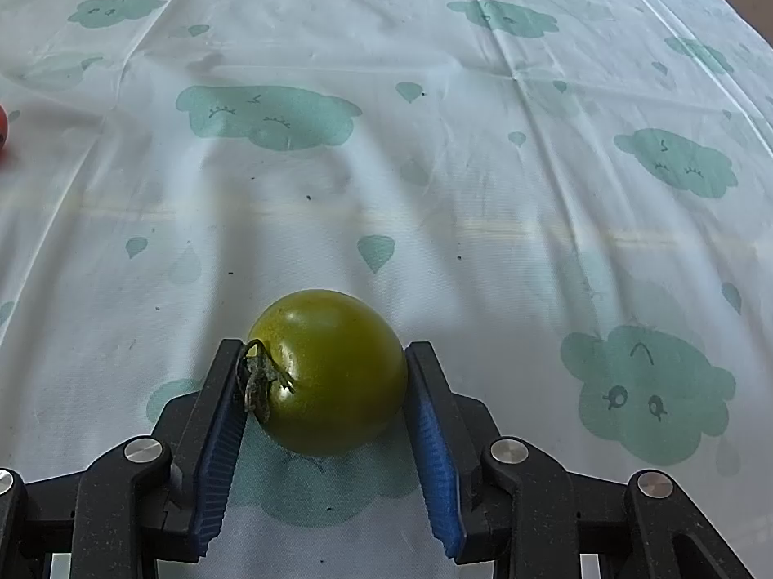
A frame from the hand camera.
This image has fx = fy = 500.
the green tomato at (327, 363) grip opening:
0.033 m.
